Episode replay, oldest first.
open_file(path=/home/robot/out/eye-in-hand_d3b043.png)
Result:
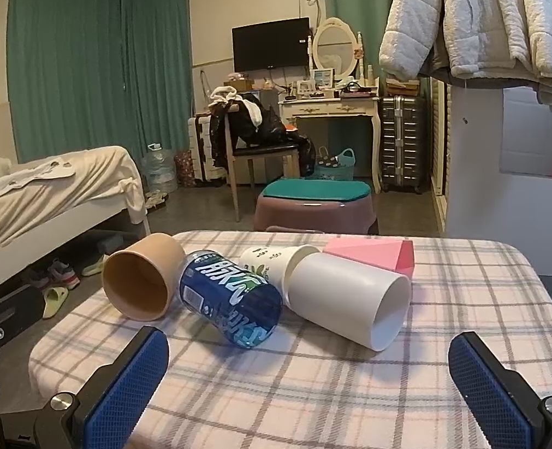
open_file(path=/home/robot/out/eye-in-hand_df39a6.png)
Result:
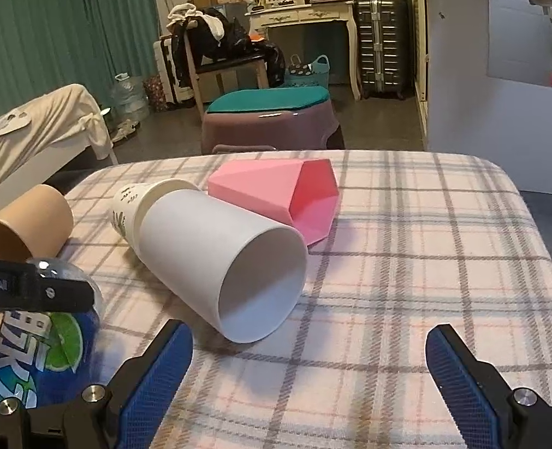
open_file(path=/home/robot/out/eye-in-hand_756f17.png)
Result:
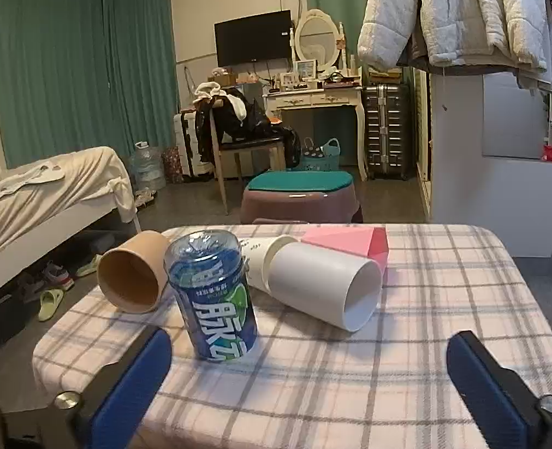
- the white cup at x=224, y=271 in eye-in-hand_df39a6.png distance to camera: 16 cm
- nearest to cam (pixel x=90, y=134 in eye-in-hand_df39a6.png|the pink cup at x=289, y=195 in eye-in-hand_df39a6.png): The pink cup at x=289, y=195 in eye-in-hand_df39a6.png
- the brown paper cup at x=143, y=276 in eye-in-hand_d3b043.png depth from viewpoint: 42 cm
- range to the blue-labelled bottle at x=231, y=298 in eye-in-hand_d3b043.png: 28 cm
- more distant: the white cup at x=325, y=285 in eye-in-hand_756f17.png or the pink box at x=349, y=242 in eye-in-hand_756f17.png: The pink box
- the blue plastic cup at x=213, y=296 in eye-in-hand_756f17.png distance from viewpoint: 27 cm
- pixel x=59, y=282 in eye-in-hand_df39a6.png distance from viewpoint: 15 cm
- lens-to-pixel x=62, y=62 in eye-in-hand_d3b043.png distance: 260 cm
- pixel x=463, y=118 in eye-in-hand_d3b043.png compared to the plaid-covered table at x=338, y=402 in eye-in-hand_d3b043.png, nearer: The plaid-covered table at x=338, y=402 in eye-in-hand_d3b043.png
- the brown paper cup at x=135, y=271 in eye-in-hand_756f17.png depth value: 45 cm
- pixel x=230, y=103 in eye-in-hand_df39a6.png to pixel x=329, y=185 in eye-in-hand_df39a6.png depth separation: 56 cm
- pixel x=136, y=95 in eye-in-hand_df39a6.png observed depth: 264 cm
